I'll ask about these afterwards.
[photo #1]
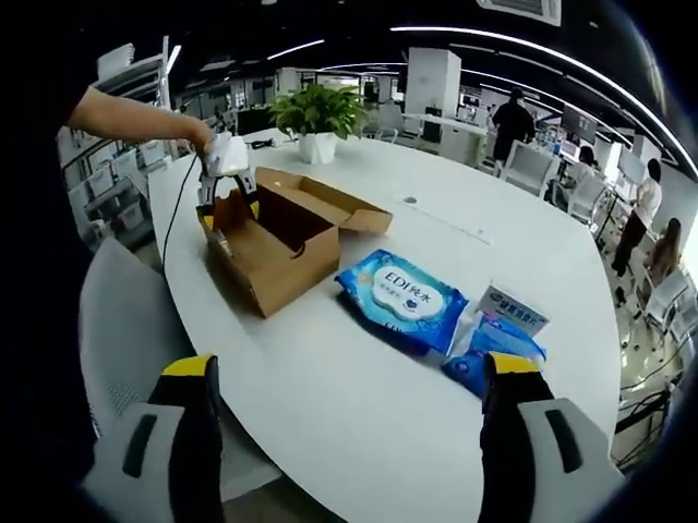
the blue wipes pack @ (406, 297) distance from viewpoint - 32 centimeters
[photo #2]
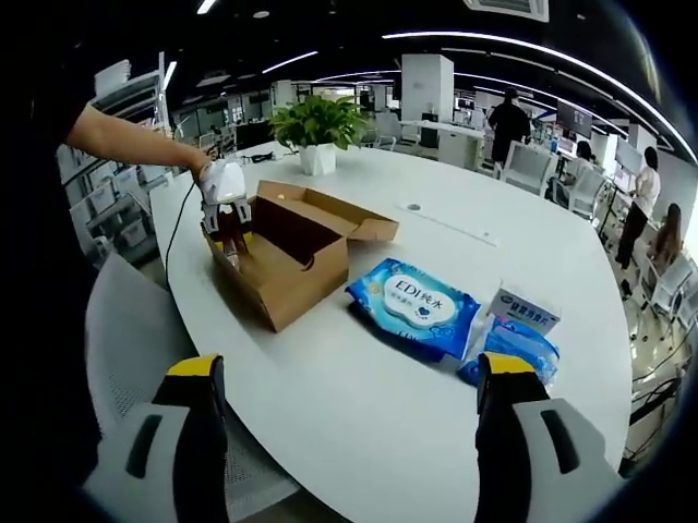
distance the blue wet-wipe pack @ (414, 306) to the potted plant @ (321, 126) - 72 centimeters
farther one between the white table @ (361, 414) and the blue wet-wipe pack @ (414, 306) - The blue wet-wipe pack
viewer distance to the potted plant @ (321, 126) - 73 centimeters
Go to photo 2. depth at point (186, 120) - 443 centimeters
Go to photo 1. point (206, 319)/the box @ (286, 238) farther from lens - The box @ (286, 238)
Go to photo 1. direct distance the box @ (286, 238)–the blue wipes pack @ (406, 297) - 28 centimeters
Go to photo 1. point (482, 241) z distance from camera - 48 centimeters
